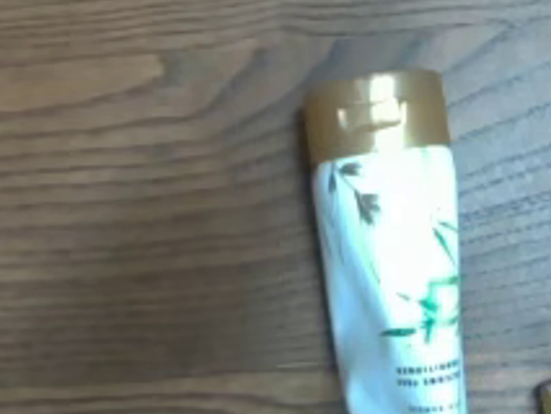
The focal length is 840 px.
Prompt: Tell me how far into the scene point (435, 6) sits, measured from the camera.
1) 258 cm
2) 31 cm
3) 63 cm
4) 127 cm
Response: 2

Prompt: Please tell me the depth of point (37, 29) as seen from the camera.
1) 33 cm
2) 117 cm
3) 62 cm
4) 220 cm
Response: 1

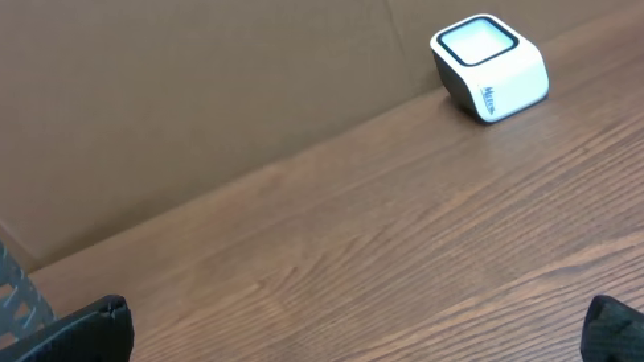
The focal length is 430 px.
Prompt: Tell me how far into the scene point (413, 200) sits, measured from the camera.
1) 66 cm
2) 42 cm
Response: 2

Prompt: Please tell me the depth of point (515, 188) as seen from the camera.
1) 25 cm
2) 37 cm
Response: 2

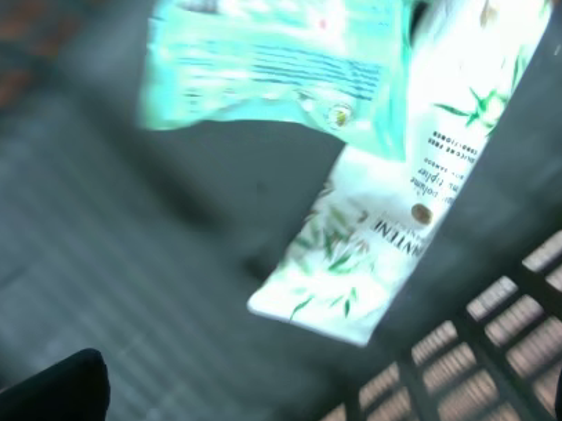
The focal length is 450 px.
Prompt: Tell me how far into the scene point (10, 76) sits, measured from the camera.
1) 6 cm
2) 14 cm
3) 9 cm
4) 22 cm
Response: 4

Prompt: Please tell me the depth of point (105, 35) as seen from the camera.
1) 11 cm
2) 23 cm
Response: 2

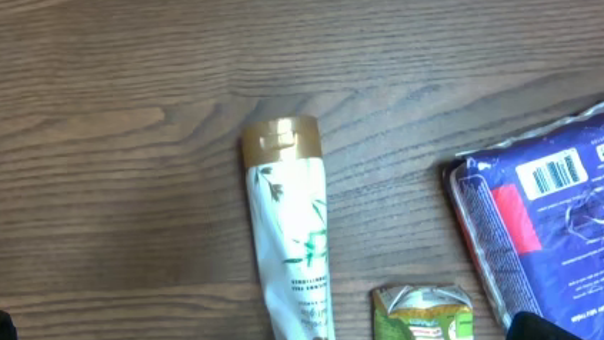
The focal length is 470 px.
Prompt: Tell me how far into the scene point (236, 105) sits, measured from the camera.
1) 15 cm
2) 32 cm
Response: 2

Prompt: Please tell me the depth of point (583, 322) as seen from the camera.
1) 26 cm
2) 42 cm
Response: 1

